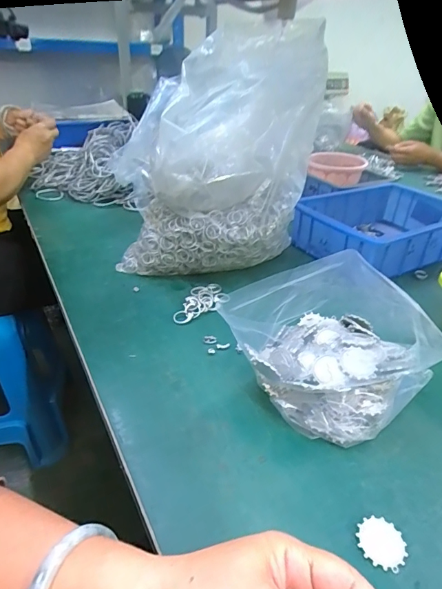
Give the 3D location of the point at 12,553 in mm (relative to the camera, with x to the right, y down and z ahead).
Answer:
(-110, 137, 206)

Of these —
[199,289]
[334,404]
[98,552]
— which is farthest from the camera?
[199,289]

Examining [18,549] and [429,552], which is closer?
[18,549]

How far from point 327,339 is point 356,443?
0.329 ft

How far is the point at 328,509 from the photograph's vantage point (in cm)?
31.0

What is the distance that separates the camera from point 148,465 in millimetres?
333

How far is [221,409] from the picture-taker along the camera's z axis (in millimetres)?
392

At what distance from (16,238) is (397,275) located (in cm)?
83.7

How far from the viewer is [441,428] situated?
0.382 m

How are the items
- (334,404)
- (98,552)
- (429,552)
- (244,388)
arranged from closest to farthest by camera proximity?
(98,552) < (429,552) < (334,404) < (244,388)

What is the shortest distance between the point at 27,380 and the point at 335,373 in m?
0.892

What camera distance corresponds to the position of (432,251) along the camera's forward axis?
672 millimetres

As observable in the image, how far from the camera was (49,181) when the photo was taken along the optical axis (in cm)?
91.2

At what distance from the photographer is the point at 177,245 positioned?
1.861ft

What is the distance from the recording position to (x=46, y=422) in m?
1.067

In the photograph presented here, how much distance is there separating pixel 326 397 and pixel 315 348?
50 mm

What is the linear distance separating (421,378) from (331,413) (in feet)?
0.417

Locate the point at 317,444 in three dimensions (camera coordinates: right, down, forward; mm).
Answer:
(90, 140, 364)

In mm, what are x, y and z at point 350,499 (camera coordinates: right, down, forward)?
(105, 167, 319)

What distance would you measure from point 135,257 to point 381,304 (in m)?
0.373

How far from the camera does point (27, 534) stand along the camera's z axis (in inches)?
8.53

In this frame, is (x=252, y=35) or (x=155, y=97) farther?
(x=155, y=97)
